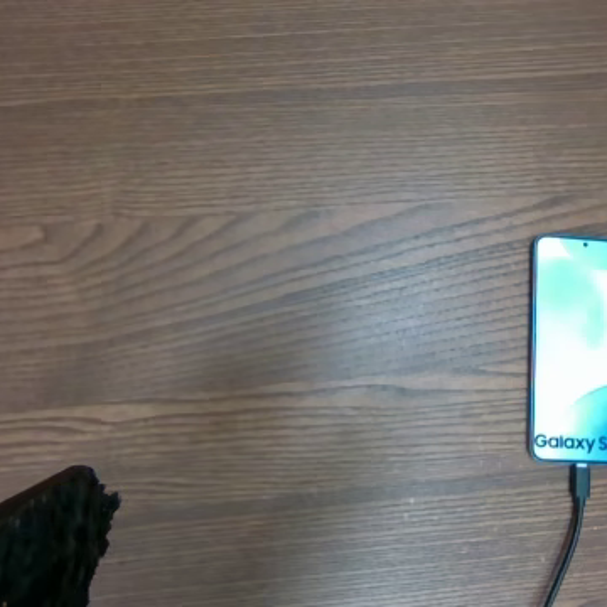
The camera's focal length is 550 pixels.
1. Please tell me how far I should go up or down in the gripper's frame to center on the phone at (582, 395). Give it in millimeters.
down: 151
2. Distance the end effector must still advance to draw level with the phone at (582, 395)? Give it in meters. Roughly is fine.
0.24
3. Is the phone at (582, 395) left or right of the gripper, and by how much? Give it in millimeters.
right: 146
